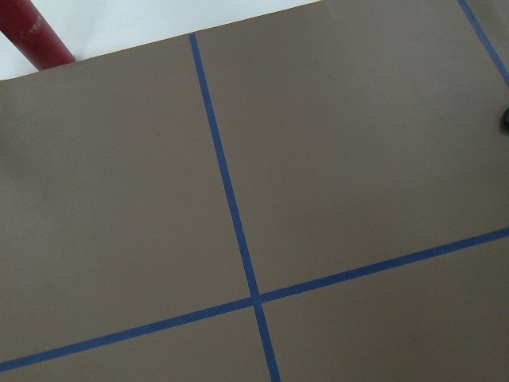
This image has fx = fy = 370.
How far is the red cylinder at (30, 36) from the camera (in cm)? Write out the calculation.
True size ≈ 5.3 cm
Edge pixels: (16, 47), (47, 23)
Apparent size = √((47 - 16)² + (47 - 23)²) = 39 px
Depth = focal length × true size / apparent size = 370 × 5.3 / 39 = 50.3 cm
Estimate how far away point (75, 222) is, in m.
0.465
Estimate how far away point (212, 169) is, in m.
0.478
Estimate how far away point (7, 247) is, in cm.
46.0
